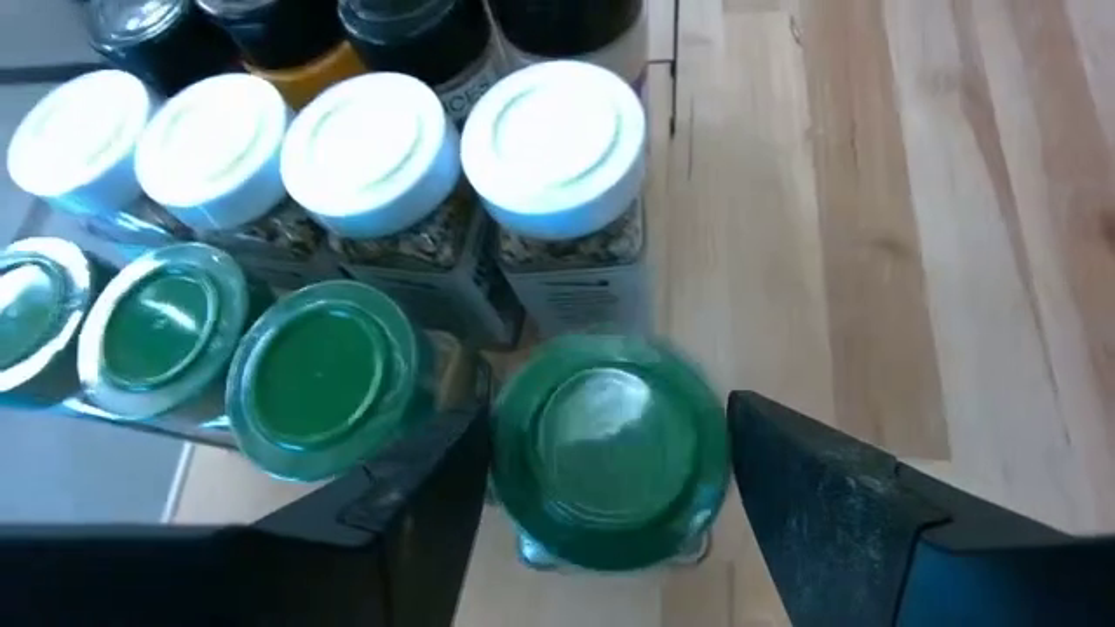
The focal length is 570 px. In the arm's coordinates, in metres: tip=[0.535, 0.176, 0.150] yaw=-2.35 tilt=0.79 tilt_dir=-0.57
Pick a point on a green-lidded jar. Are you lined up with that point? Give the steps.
Green-lidded jar: at (610, 438)
Spot straight below the gripper: (613, 416)
Offset right in the image ≈ 0.000 m
Offset up in the image ≈ -0.006 m
Image right, in the arm's axes = (cos(yaw), sin(yaw)) = (cos(-2.35), sin(-2.35)) = (-0.703, -0.711)
Image up, in the arm's axes = (-sin(yaw), cos(yaw)) = (0.711, -0.703)
Move = offset right × image right + offset up × image up = 0.000 × (-0.703, -0.711) + (-0.006) × (0.711, -0.703) = (-0.004, 0.004) m
Goal = tip + move = (0.535, 0.176) + (-0.004, 0.004) = (0.531, 0.180) m
Length of the move = √((-0.004)² + 0.004²) = 0.006 m
Lined up (within 0.02 m)? 0.006 < 0.02, so yes
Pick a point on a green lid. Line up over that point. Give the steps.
Green lid: at (331, 363)
Spot straight below the gripper: (613, 416)
Offset right in the image ≈ -0.059 m
Offset up in the image ≈ 0.013 m
Image right, in the arm's axes = (cos(yaw), sin(yaw)) = (cos(-2.35), sin(-2.35)) = (-0.703, -0.711)
Image up, in the arm's axes = (-sin(yaw), cos(yaw)) = (0.711, -0.703)
Move = offset right × image right + offset up × image up = -0.059 × (-0.703, -0.711) + 0.013 × (0.711, -0.703) = (0.051, 0.033) m
Goal = tip + move = (0.535, 0.176) + (0.051, 0.033) = (0.586, 0.209) m
Length of the move = √(0.051² + 0.033²) = 0.061 m
Lined up before the move (within 0.02 m)? 0.061 ≥ 0.02, so no
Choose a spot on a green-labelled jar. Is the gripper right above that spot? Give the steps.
Green-labelled jar: at (180, 303)
Spot straight below the gripper: (613, 416)
Offset right in the image ≈ -0.102 m
Offset up in the image ≈ 0.031 m
Image right, in the arm's axes = (cos(yaw), sin(yaw)) = (cos(-2.35), sin(-2.35)) = (-0.703, -0.711)
Image up, in the arm's axes = (-sin(yaw), cos(yaw)) = (0.711, -0.703)
Move = offset right × image right + offset up × image up = -0.102 × (-0.703, -0.711) + 0.031 × (0.711, -0.703) = (0.094, 0.051) m
Goal = tip + move = (0.535, 0.176) + (0.094, 0.051) = (0.629, 0.227) m
Length of the move = √(0.094² + 0.051²) = 0.107 m
Lined up (within 0.02 m)? 0.107 ≥ 0.02, so no
